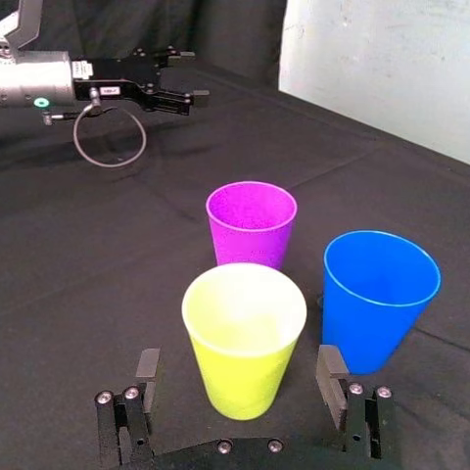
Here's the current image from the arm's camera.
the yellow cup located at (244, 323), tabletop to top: 8 centimetres
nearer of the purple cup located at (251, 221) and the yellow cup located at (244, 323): the yellow cup
